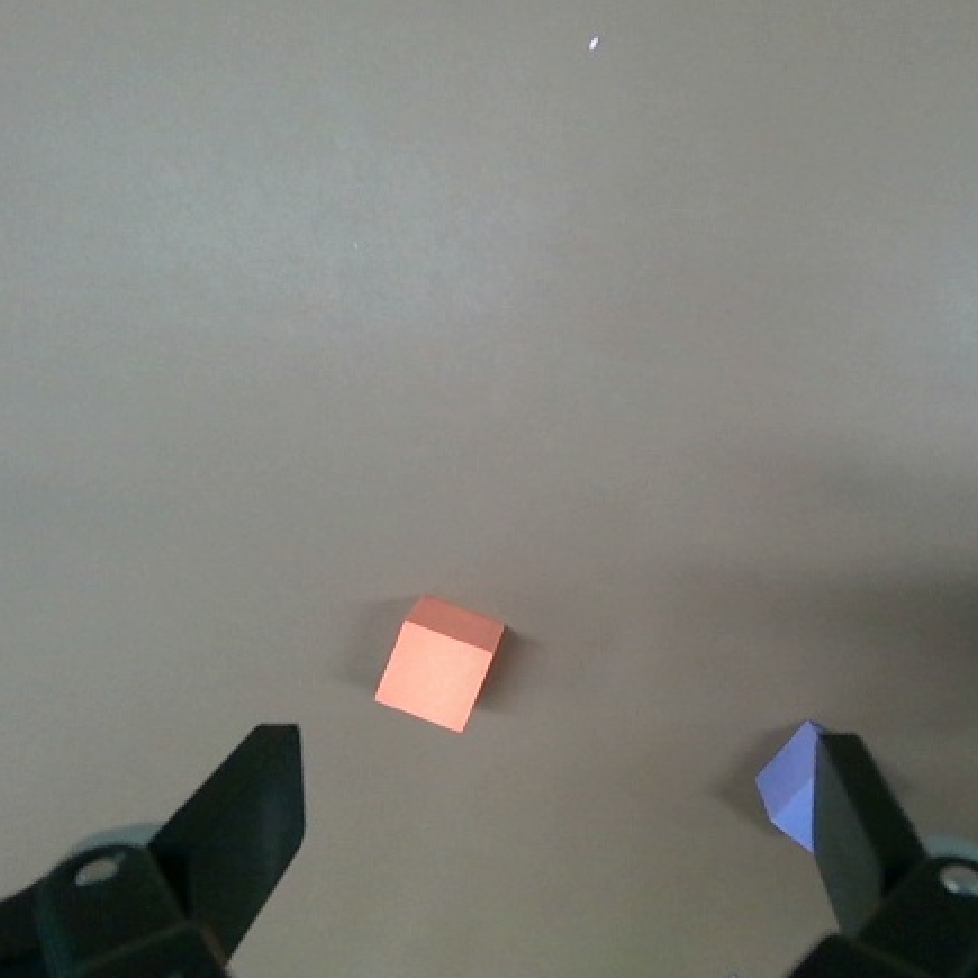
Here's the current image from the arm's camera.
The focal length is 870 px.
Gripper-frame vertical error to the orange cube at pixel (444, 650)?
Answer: Down by 10.5 centimetres
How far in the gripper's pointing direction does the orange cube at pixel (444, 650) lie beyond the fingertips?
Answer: 39.5 centimetres
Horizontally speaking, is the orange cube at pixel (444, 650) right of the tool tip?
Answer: No
